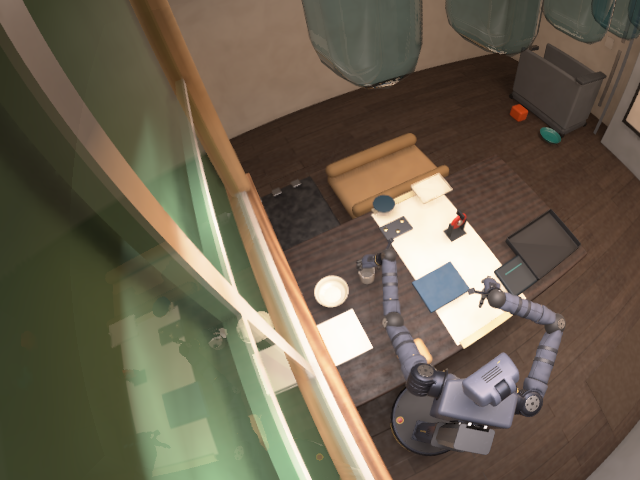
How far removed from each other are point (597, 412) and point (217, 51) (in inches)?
195.17

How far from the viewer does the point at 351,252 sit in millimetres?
1836

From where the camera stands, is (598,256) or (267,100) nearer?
(598,256)

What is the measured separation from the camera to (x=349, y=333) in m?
1.55

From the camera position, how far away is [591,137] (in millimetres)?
3025

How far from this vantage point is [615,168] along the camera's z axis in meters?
2.71

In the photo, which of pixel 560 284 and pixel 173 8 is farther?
pixel 173 8

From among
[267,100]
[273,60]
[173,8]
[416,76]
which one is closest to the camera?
[173,8]

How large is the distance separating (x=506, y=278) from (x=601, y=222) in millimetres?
2106

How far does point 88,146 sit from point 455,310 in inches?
65.62

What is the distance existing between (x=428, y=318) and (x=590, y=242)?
2.24m

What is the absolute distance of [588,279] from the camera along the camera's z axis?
2.15 meters

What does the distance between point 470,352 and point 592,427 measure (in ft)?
4.25

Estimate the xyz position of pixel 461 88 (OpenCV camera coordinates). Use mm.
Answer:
(1987, -2128, 3829)

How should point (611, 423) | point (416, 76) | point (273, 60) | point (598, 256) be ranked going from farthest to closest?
point (416, 76) > point (273, 60) > point (598, 256) > point (611, 423)

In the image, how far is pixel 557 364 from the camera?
1865mm

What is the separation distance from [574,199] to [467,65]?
2.85 metres

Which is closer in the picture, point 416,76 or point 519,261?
point 519,261

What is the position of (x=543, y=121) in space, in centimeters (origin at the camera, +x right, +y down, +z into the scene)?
(291.8, -154.7, 325.1)

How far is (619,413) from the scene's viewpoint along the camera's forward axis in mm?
1470

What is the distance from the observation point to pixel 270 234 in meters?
1.69

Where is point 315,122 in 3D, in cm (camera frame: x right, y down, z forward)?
(-5.6, -146.7, 379.9)

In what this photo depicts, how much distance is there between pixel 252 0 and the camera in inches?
104.37
